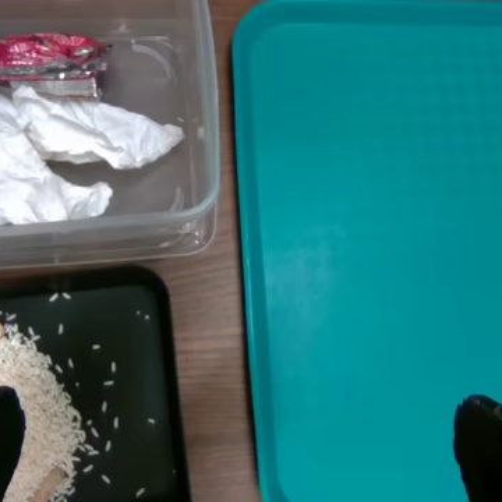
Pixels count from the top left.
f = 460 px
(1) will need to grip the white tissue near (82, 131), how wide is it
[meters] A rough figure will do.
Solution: Around 0.04 m.
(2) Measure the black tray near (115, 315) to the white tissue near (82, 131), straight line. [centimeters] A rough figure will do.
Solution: Around 13 cm.
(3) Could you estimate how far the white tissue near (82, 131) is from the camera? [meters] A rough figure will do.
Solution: Around 0.30 m.
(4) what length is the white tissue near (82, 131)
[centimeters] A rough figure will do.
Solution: Around 10 cm.
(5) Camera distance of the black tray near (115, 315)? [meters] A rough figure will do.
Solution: Around 0.32 m.
